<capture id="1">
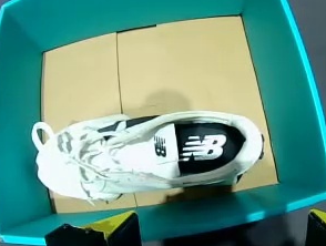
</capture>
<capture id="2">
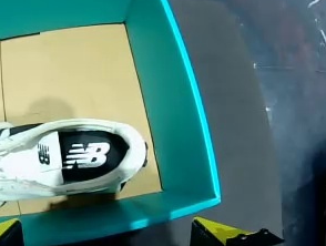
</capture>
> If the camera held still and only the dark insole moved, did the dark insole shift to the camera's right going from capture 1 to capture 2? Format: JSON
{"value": "no"}
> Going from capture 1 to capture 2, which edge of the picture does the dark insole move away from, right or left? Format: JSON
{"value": "right"}
